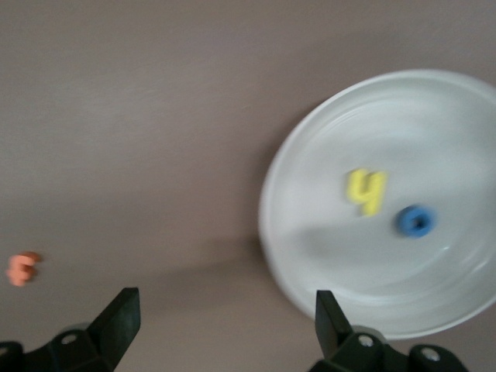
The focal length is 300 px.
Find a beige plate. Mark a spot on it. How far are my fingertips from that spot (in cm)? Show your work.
Where the fingertips would meet: at (230, 296), depth ≈ 16.4 cm
Beige plate: at (387, 201), depth ≈ 23.3 cm
Forward = object depth − fingertip depth = 23.3 − 16.4 = 6.9 cm
Right of the fingertips ≈ 11.8 cm
Down from the fingertips ≈ -4.8 cm
Total distance = √(forward² + right² + down²) = √(6.9² + 11.8² + (-4.8)²) = 14.5 cm
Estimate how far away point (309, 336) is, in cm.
26.7
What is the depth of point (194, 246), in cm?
25.5
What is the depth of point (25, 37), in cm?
22.7
